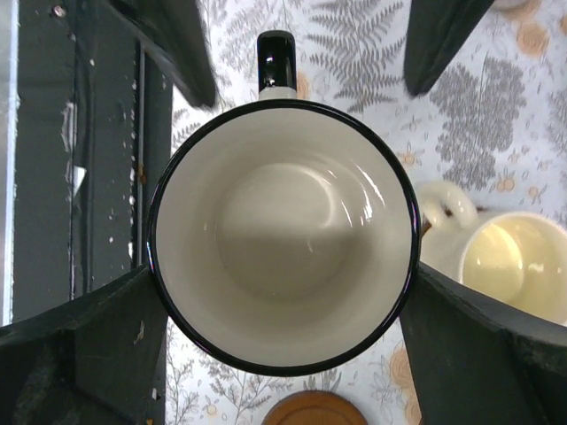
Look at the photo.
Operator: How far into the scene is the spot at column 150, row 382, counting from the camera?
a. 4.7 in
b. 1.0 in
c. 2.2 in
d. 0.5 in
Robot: a
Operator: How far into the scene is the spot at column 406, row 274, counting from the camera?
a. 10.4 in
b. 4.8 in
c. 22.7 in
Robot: b
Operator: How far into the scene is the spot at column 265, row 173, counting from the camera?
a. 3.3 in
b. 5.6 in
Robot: b
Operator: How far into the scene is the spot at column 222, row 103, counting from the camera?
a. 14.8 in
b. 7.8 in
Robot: a
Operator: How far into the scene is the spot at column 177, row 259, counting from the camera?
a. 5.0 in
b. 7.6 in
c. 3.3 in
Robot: a
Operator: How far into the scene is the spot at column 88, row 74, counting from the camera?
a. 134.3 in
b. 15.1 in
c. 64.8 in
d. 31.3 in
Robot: b
